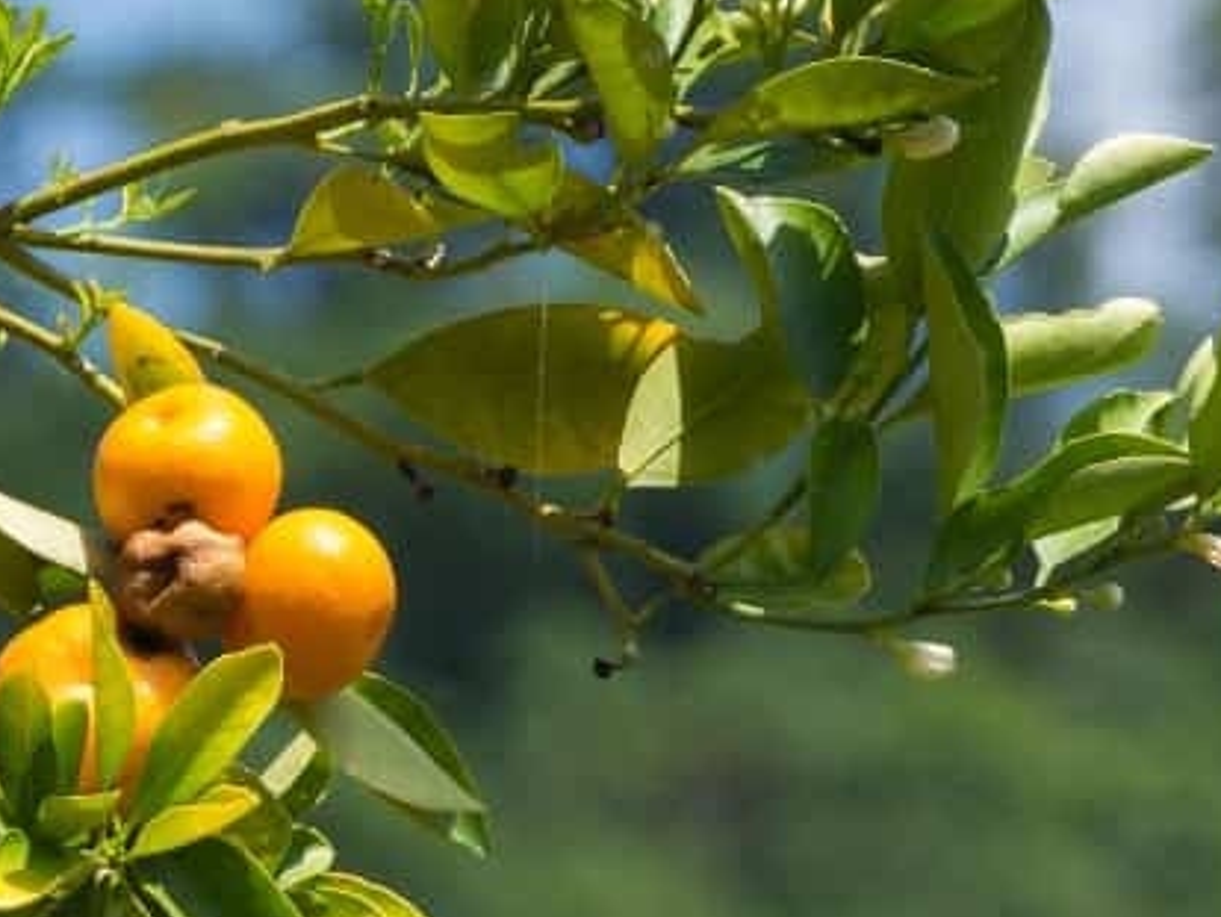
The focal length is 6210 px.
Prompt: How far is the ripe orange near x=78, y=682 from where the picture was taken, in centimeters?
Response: Estimated at 130.9cm.

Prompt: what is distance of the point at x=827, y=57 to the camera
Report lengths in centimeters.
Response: The point at x=827, y=57 sits about 132.5cm away.

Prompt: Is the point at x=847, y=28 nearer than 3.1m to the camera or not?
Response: Yep

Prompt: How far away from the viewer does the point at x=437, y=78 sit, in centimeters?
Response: The camera is 138.0cm from the point at x=437, y=78.

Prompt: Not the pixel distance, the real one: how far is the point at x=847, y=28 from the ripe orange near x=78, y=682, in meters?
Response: ~0.217m

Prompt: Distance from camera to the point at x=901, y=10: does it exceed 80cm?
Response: Yep

